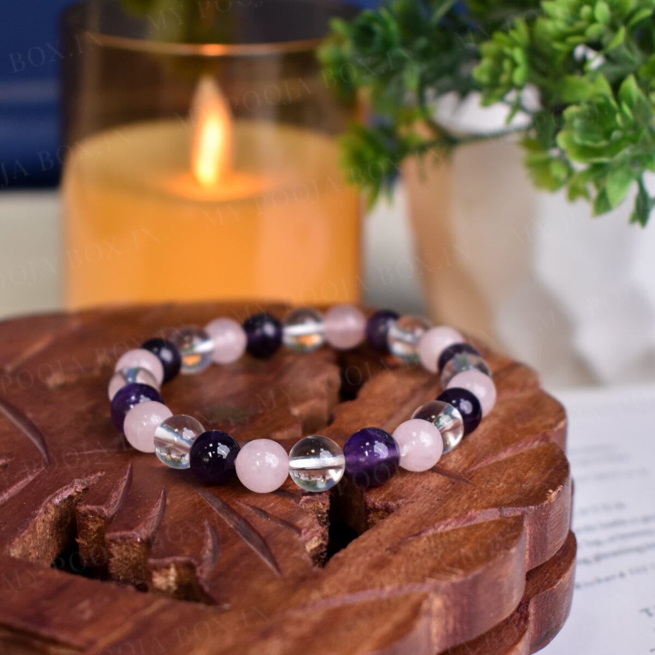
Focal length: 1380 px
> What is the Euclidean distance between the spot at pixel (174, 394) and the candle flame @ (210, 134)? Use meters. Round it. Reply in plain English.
From the spot at pixel (174, 394) to the candle flame @ (210, 134) it is 0.09 m.
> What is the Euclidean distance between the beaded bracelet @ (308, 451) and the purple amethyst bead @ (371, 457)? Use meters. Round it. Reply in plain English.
From the beaded bracelet @ (308, 451) to the purple amethyst bead @ (371, 457) it is 0.01 m.
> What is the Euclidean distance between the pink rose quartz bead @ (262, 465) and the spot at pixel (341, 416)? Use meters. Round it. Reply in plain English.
From the pink rose quartz bead @ (262, 465) to the spot at pixel (341, 416) it is 0.03 m.
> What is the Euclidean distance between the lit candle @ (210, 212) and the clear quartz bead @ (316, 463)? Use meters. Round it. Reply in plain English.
From the lit candle @ (210, 212) to the clear quartz bead @ (316, 463) it is 0.11 m.
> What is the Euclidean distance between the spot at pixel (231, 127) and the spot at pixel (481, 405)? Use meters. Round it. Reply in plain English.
From the spot at pixel (231, 127) to the spot at pixel (481, 405) it is 0.11 m.
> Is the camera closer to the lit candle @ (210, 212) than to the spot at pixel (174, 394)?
no
